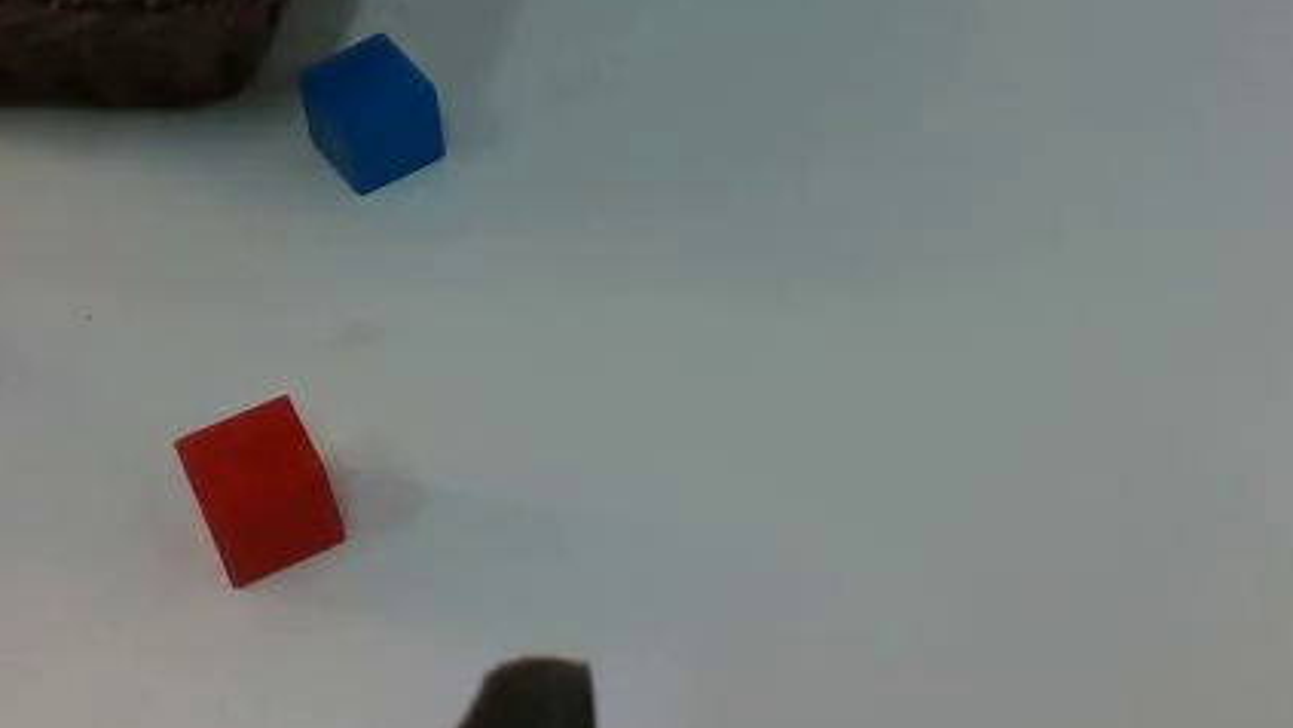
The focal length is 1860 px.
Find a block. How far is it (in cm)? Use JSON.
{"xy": [255, 466], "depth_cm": 44.0}
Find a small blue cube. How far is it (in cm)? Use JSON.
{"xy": [368, 99], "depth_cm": 51.7}
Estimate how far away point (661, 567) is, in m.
0.451
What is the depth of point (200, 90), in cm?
54.6
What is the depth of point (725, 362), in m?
0.491
